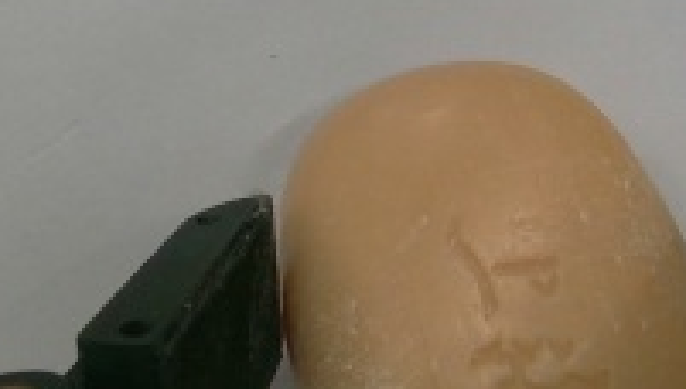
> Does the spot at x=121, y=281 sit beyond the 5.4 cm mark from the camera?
yes
